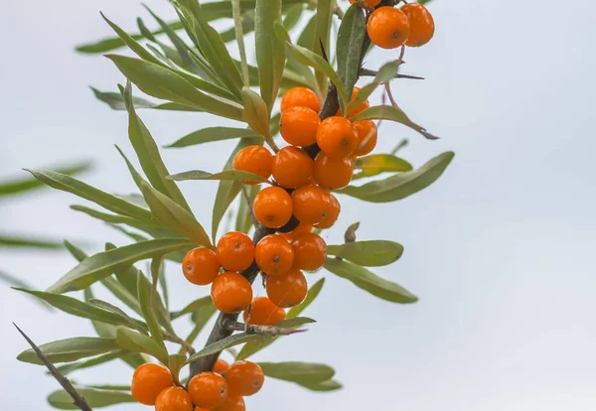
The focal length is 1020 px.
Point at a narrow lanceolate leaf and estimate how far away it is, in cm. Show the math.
Pixel: (114, 262)
Edge pixels: (48, 289), (185, 238)
Apparent span = √((185 - 48)² + (289 - 238)²) = 146 px
Actual span ≈ 2.7 cm
Distance = focal length · actual span / apparent span = 1020 · 2.7 / 146 = 18.9 cm
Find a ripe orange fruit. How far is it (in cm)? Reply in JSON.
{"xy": [263, 313], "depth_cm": 19.0}
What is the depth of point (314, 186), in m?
0.180
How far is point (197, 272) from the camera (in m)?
0.183
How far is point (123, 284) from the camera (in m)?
0.201
